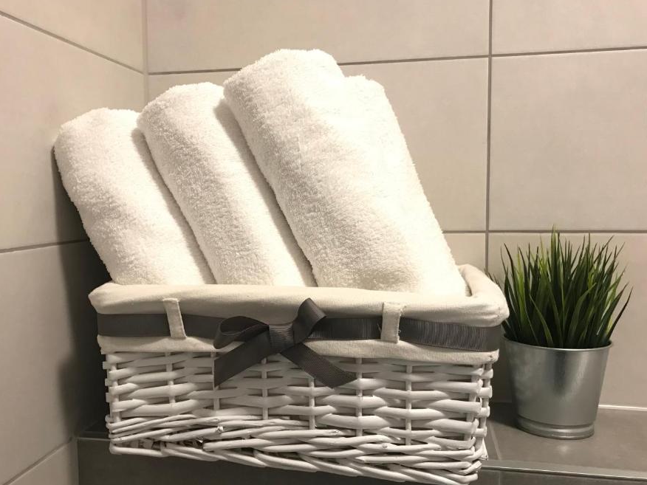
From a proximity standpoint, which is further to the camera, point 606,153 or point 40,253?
point 606,153

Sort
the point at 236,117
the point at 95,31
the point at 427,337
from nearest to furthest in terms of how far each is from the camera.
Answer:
the point at 427,337, the point at 236,117, the point at 95,31

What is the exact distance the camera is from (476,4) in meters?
0.82

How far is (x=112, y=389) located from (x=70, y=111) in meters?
0.34

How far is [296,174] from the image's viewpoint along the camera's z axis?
23.2 inches

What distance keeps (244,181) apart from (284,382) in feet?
0.72

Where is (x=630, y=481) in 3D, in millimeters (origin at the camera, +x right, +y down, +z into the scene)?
(318, 248, 609)

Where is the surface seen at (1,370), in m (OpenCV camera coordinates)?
(-0.33, 0.13, 0.58)

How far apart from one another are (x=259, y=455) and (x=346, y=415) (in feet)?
0.33

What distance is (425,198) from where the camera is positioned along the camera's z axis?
2.34 feet

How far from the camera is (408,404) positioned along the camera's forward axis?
549mm

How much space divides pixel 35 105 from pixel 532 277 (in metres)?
0.63

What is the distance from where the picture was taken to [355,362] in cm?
56

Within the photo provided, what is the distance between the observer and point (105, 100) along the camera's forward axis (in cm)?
79

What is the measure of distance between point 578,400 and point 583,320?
0.10 meters

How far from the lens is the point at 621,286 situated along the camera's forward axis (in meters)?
0.81

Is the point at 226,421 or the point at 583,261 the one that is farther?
the point at 583,261

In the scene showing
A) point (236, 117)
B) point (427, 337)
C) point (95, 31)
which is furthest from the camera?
point (95, 31)

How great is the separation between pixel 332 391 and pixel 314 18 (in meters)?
0.56

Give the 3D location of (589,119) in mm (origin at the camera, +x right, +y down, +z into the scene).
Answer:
(360, -166, 806)

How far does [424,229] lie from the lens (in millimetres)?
657

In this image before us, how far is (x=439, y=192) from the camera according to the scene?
842 millimetres

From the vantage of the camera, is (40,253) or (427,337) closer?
(427,337)
